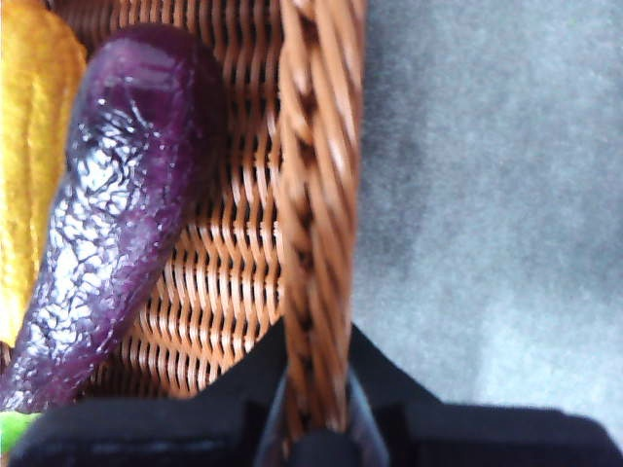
**Which one's further back, pixel (471, 134) or pixel (19, 310)?**
pixel (19, 310)

**Of pixel (490, 167) and pixel (233, 250), which is a longer way from the camera?**
pixel (233, 250)

**Measure how far pixel (490, 167) and pixel (413, 343) are from each other. Report lengths in cm.**
6.4 centimeters

**Estimate depth: pixel (325, 370). Report lengths in cm.**
8.9 centimeters

**Is it pixel (413, 343) or pixel (52, 219) that's closer to the camera?**
pixel (52, 219)

